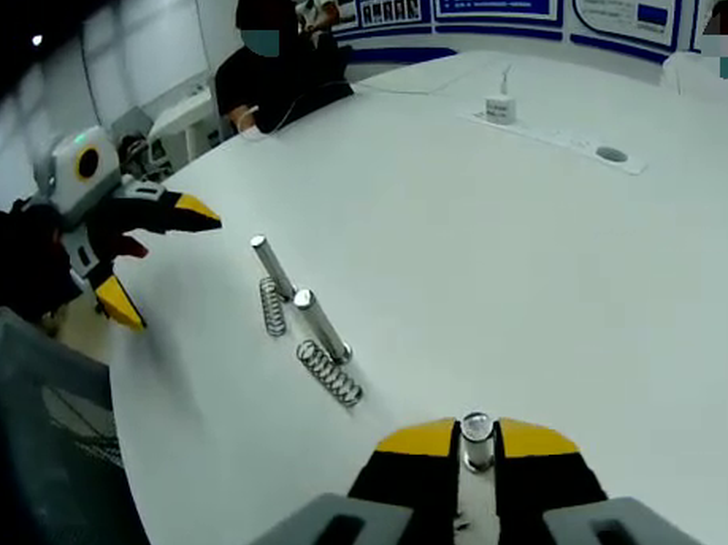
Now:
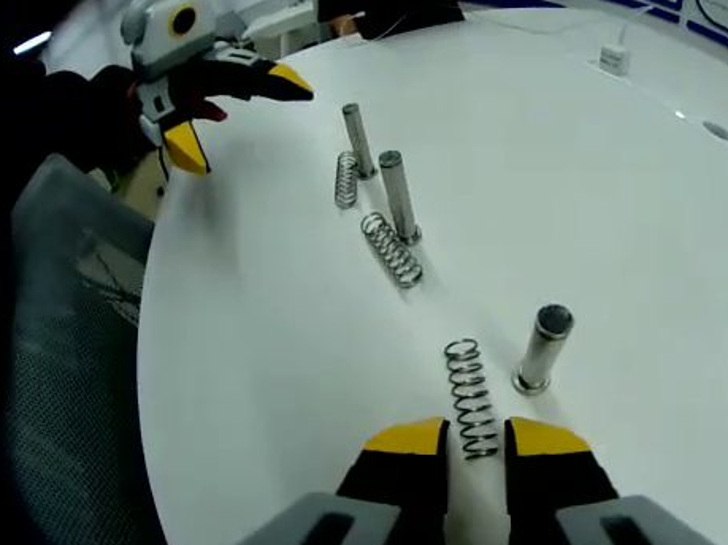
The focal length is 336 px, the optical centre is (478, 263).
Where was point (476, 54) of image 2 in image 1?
[368, 134]
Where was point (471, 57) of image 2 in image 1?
[364, 139]
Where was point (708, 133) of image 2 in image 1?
[604, 161]
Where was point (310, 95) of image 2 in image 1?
[218, 224]
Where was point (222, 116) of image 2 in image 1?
[144, 252]
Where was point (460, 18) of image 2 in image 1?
[349, 92]
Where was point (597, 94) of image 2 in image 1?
[488, 152]
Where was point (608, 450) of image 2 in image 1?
hidden
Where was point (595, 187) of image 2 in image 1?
[500, 259]
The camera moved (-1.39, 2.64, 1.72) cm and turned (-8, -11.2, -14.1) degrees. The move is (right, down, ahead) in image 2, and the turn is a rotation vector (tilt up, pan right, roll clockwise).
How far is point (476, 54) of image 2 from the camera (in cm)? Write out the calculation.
In image 1: (368, 134)
Lens distortion: too large to triangulate
Depth by eye ≈ 41.4 cm
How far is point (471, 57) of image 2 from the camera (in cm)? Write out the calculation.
In image 1: (364, 139)
Lens distortion: too large to triangulate
Depth by eye ≈ 40.5 cm
